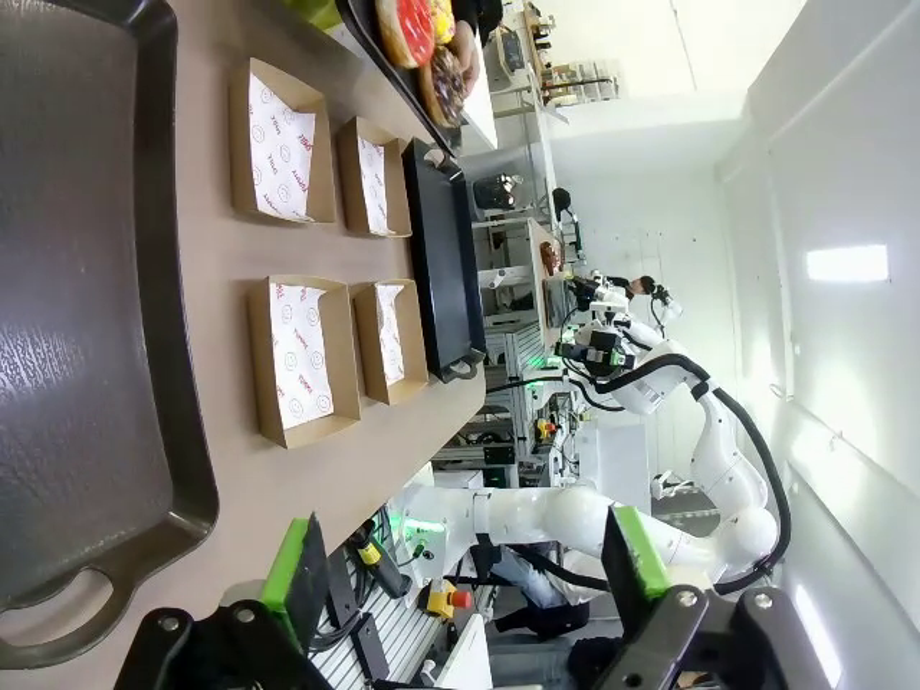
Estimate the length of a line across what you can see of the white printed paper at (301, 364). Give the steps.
Actual size ≈ 13.3 cm
Edge pixels: (295, 284), (306, 422)
Size in pixels = √((306 − 295)² + (422 − 284)²) = 138 px
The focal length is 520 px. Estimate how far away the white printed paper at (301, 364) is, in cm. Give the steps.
Distance = focal length × actual size / size in pixels = 520 × 13.3 / 138 = 50.1 cm
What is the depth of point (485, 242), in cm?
362.7
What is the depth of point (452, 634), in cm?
116.0
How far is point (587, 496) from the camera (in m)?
0.89
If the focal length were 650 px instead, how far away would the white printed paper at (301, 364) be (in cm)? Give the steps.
Distance = focal length × actual size / size in pixels = 650 × 13.3 / 138 = 62.6 cm
